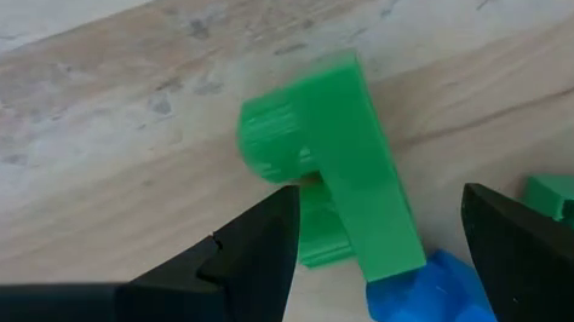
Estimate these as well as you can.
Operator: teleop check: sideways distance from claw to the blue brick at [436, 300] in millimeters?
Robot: About 20 millimetres right, I think.
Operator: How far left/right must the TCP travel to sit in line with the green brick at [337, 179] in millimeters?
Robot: It comes to 12 millimetres left.
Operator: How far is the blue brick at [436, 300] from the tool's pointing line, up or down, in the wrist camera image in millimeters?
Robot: 40 millimetres down in the tool frame.
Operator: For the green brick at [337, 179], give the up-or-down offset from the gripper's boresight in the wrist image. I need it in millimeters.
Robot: You need 4 millimetres up.
